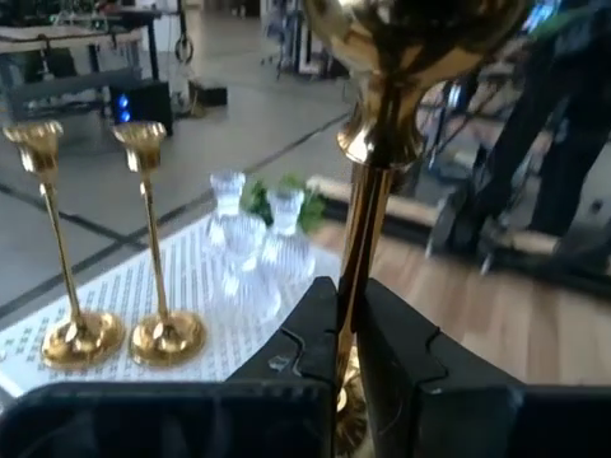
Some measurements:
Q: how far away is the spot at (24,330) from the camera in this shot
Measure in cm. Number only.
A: 36.6
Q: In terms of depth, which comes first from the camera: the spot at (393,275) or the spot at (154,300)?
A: spot at (154,300)
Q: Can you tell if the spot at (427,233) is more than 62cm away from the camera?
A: yep
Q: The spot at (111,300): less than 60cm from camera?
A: yep
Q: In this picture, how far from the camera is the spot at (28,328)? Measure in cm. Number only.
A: 36.8
